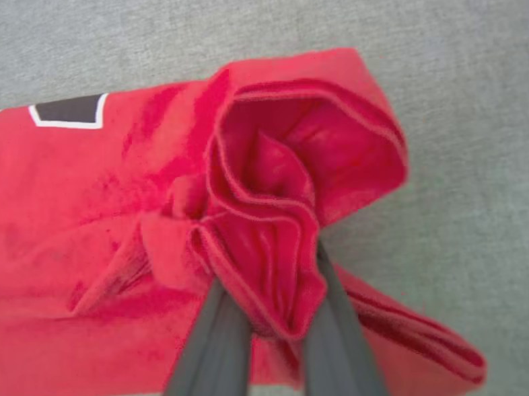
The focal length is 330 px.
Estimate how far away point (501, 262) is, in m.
0.12
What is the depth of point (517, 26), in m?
0.12
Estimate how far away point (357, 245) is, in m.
0.13
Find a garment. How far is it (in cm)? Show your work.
Position in the image: (44, 219)
Endpoints: (109, 93), (144, 392)
Size in pixels = √((144 − 109)² + (392 − 93)²) = 301 px
True size ≈ 13.6 cm
Depth = focal length × true size ÷ size in pixels = 330 × 13.6 ÷ 301 = 14.9 cm
